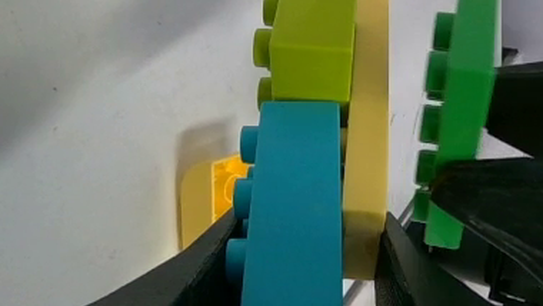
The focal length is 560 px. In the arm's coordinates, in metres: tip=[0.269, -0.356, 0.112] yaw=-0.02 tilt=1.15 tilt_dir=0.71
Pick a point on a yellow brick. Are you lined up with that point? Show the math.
Yellow brick: at (367, 123)
Where the gripper would land, going straight down: (82, 167)
Gap right in the image ≈ -0.007 m (measured parallel to the ground, though from here the point appears right of the landing spot)
Gap up in the image ≈ 0.029 m
Image right, in the arm's axes = (cos(yaw), sin(yaw)) = (cos(-0.02), sin(-0.02)) = (1.000, -0.020)
Image up, in the arm's axes = (-sin(yaw), cos(yaw)) = (0.020, 1.000)
Move = gap right * image right + gap up * image up = -0.007 * (1.000, -0.020) + 0.029 * (0.020, 1.000) = (-0.006, 0.029) m
New position = tip + move = (0.269, -0.356) + (-0.006, 0.029) = (0.263, -0.327) m
Length of the move = sqrt((-0.006)^2 + 0.029^2) = 0.030 m
Lined up (within 0.02 m)? 0.030 >= 0.02, so no
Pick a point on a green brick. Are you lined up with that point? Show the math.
Green brick: at (307, 49)
Where the gripper would land, going straight down: (82, 167)
Gap right in the image ≈ -0.017 m (measured parallel to the ground, though from here the point appears right of the landing spot)
Gap up in the image ≈ 0.046 m
Image right, in the arm's axes = (cos(yaw), sin(yaw)) = (cos(-0.02), sin(-0.02)) = (1.000, -0.020)
Image up, in the arm's axes = (-sin(yaw), cos(yaw)) = (0.020, 1.000)
Move = gap right * image right + gap up * image up = -0.017 * (1.000, -0.020) + 0.046 * (0.020, 1.000) = (-0.016, 0.046) m
New position = tip + move = (0.269, -0.356) + (-0.016, 0.046) = (0.253, -0.310) m
Length of the move = sqrt((-0.016)^2 + 0.046^2) = 0.049 m
Lined up (within 0.02 m)? 0.049 >= 0.02, so no
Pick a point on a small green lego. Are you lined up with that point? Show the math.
Small green lego: at (459, 69)
Where the gripper would land, going straight down: (82, 167)
Gap right in the image ≈ -0.010 m (measured parallel to the ground, though from here the point appears right of the landing spot)
Gap up in the image ≈ 0.043 m
Image right, in the arm's axes = (cos(yaw), sin(yaw)) = (cos(-0.02), sin(-0.02)) = (1.000, -0.020)
Image up, in the arm's axes = (-sin(yaw), cos(yaw)) = (0.020, 1.000)
Move = gap right * image right + gap up * image up = -0.010 * (1.000, -0.020) + 0.043 * (0.020, 1.000) = (-0.009, 0.043) m
New position = tip + move = (0.269, -0.356) + (-0.009, 0.043) = (0.260, -0.313) m
Length of the move = sqrt((-0.009)^2 + 0.043^2) = 0.044 m
Lined up (within 0.02 m)? 0.044 >= 0.02, so no
